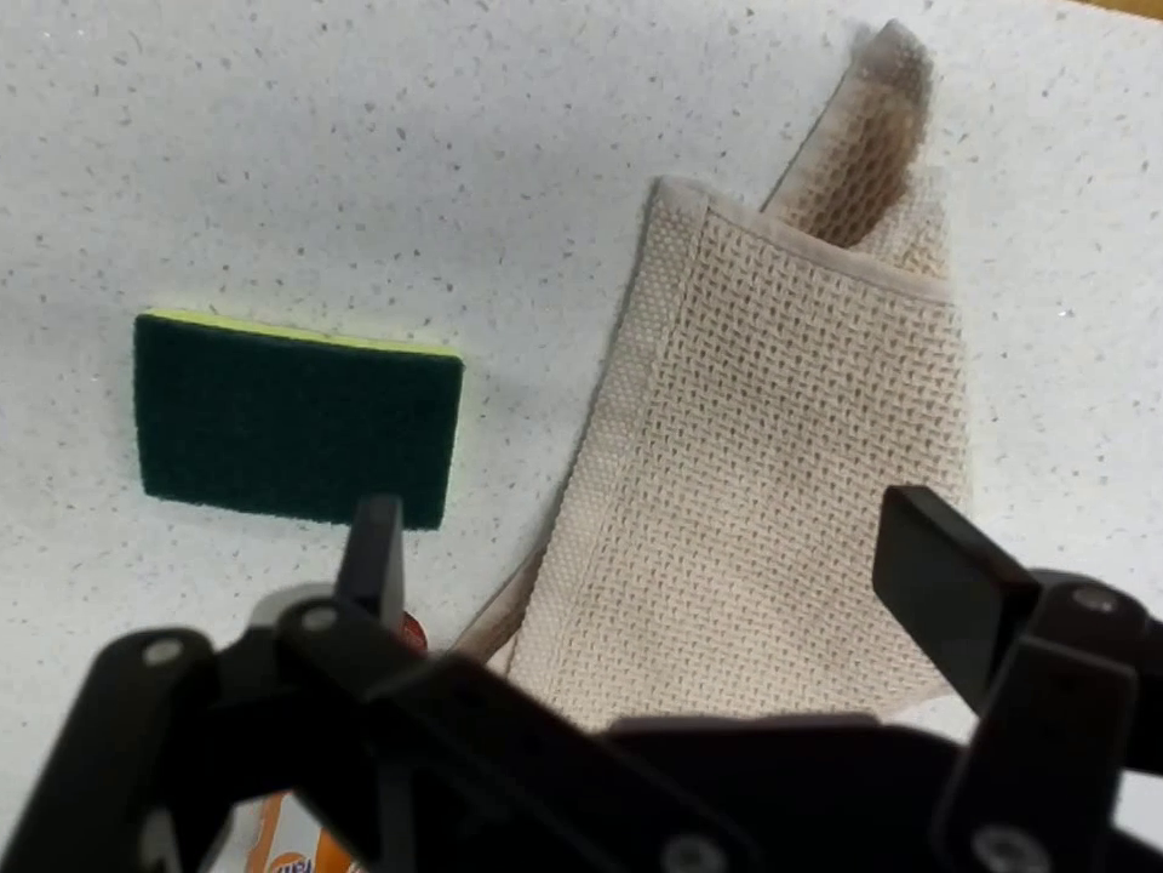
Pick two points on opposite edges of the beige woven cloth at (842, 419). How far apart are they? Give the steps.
True size: about 12.1 cm
Opposite edges: (620, 324), (964, 472)
Size in pixels = sqrt((964 - 620)^2 + (472 - 324)^2) = 374 px
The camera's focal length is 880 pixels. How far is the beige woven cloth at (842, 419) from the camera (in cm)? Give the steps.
Distance from the camera = focal length * true size / size in pixels = 880 * 12.1 / 374 = 28.5 cm
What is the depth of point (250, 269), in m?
0.30
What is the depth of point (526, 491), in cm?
33.6
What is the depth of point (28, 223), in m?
0.29
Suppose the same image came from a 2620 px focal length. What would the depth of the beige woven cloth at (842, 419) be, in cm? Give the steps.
Distance from the camera = focal length * true size / size in pixels = 2620 * 12.1 / 374 = 84.8 cm
